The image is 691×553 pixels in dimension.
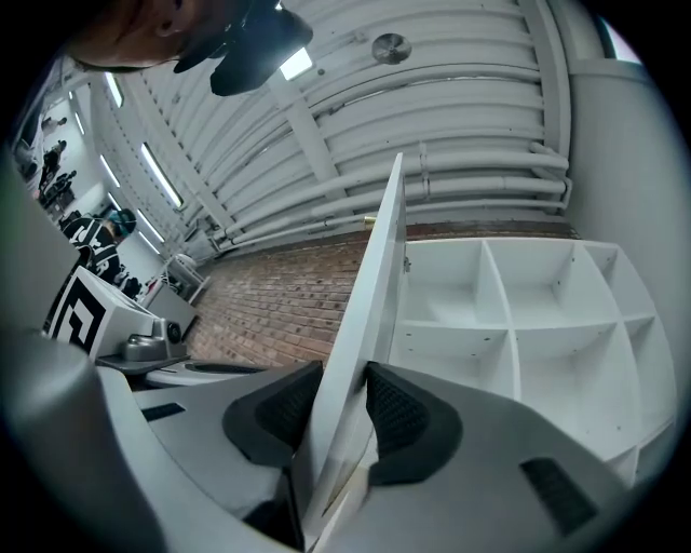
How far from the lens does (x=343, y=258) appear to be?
117.9 cm

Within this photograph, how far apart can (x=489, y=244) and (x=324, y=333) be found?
0.81 m

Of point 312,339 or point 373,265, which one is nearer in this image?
point 373,265

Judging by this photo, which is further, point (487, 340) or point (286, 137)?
point (286, 137)

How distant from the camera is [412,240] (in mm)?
1059

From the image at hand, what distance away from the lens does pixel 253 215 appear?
1539 mm

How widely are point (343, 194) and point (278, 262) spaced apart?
0.92 metres

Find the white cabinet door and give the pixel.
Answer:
[374, 282]

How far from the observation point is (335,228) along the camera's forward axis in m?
1.45

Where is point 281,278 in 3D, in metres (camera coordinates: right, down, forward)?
(-0.546, -0.002, 1.315)

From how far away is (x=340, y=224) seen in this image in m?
1.35

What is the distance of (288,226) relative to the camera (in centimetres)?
152.6

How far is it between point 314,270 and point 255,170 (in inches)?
57.27

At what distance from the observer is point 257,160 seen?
1.42 m

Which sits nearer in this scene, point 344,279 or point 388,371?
point 388,371

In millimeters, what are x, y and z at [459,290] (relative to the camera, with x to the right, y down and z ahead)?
(479, 49, 611)

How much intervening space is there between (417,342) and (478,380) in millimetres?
257

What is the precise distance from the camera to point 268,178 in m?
1.57
